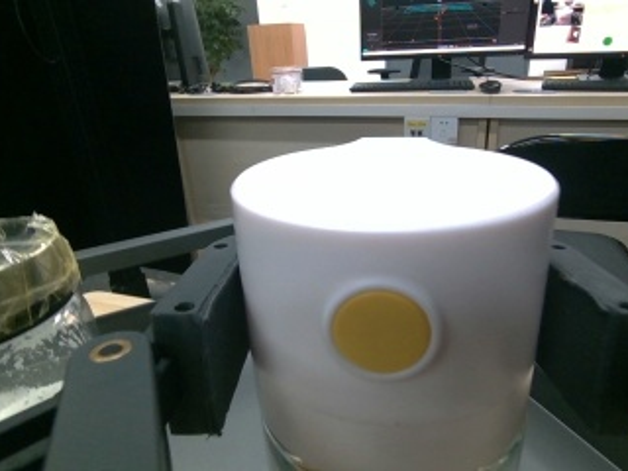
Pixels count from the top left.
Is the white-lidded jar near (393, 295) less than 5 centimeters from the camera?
no
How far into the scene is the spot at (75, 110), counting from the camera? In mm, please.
about 1328 millimeters
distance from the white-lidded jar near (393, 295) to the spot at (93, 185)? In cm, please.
about 151.4 centimeters
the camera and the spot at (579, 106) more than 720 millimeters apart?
yes
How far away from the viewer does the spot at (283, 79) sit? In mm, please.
about 1594 millimeters
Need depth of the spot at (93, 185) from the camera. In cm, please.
about 139.3 centimeters
